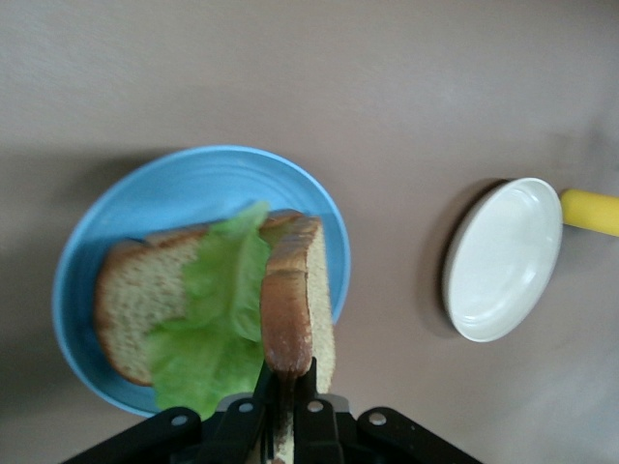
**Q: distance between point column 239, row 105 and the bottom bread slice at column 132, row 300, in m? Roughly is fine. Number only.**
0.14

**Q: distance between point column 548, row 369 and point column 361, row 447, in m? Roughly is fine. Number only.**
0.68

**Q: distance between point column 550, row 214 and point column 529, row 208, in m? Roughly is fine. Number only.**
0.04

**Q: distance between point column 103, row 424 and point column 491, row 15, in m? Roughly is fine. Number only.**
0.47

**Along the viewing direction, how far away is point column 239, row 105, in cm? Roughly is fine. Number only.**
25

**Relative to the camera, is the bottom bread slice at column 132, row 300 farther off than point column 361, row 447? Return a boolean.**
True

